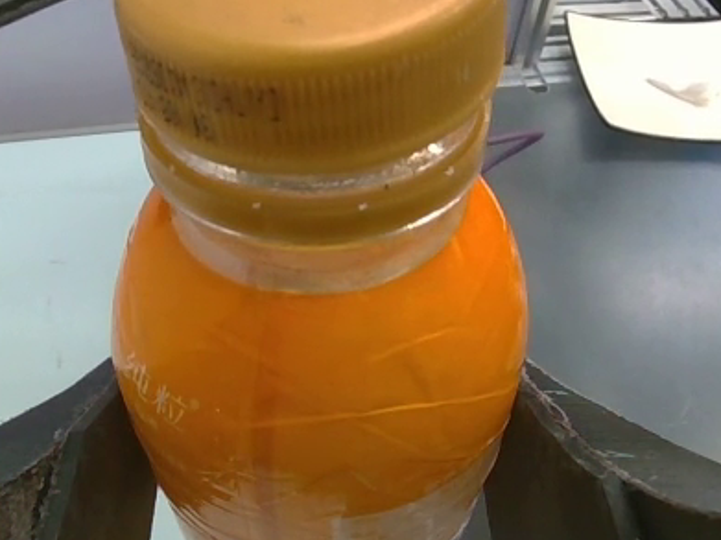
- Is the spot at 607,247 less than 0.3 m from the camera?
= No
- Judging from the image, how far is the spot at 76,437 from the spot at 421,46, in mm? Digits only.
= 66
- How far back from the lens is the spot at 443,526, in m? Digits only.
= 0.11
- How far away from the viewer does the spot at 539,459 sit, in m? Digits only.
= 0.10
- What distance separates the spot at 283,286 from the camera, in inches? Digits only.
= 3
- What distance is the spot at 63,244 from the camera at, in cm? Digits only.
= 62
